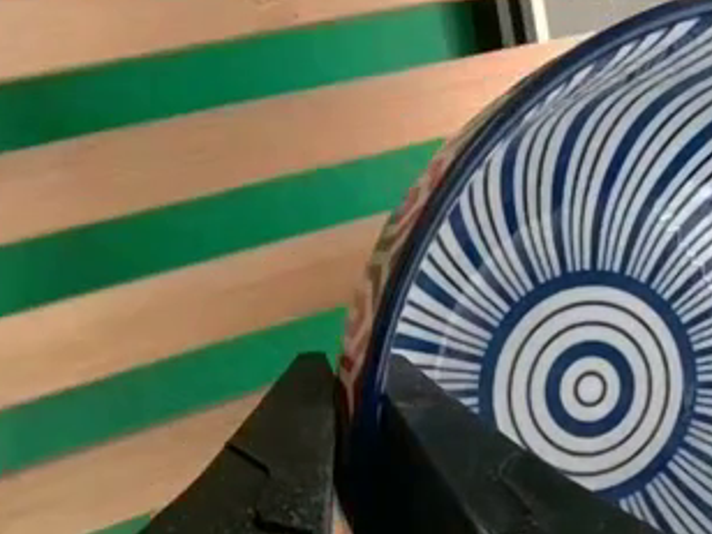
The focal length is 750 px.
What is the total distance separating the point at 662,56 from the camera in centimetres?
12.0

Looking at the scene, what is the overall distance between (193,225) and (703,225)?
21.1 cm

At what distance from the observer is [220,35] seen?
0.464 feet

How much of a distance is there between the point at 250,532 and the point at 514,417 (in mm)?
87

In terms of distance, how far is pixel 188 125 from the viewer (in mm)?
138

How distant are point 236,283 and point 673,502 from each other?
0.304 feet

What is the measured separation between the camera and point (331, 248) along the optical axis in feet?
0.495

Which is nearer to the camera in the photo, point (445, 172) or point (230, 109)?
point (445, 172)

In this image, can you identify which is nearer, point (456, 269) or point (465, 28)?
point (456, 269)

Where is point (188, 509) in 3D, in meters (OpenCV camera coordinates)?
(-0.014, 0.021, 0.063)

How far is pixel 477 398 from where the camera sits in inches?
5.34

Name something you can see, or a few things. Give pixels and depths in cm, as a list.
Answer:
- small bowl [646,364]: 14.6 cm

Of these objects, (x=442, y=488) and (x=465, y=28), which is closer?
(x=442, y=488)

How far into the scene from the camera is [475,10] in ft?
1.158

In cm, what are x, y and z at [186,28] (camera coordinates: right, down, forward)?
(-3.2, -4.4, 13.8)

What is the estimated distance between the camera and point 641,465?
0.483ft

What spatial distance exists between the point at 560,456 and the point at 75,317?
0.092 m

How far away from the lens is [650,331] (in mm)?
145
